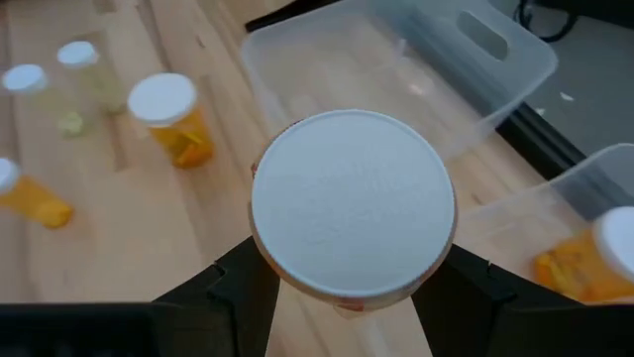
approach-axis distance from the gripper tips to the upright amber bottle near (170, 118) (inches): 4.7
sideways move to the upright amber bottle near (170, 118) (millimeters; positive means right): -108
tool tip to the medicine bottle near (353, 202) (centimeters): 4.3
